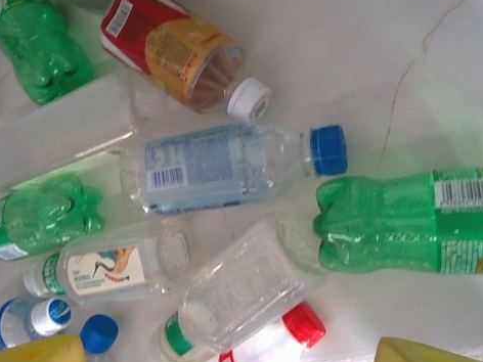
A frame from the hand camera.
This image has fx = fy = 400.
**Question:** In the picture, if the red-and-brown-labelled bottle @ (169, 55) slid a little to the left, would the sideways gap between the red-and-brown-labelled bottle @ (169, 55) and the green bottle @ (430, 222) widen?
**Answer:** yes

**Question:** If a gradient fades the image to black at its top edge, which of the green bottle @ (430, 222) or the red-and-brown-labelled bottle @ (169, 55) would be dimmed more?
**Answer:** the red-and-brown-labelled bottle

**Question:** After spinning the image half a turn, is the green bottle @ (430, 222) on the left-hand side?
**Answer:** yes

